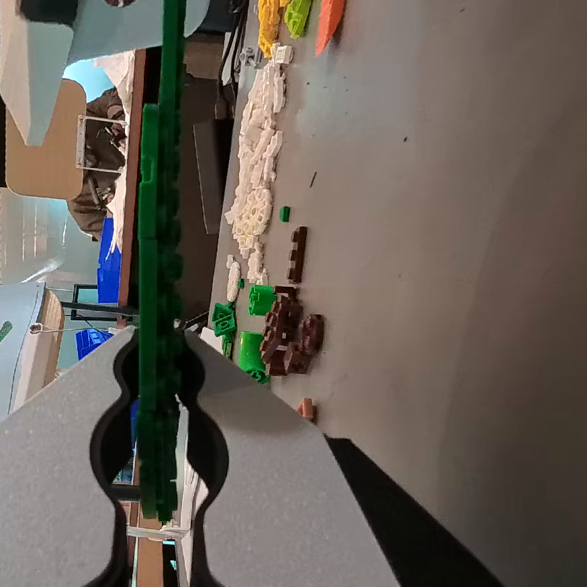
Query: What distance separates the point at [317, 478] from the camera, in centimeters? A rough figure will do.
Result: The point at [317, 478] sits about 9 cm away.
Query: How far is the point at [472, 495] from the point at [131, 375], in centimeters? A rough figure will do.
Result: Somewhere around 7 cm.
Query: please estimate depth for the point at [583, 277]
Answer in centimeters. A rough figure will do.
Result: I'd estimate 10 cm.
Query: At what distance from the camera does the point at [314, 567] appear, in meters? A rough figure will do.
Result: 0.07 m, roughly.
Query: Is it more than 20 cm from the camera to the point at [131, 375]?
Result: No.
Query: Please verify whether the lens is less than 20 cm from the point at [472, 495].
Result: Yes.
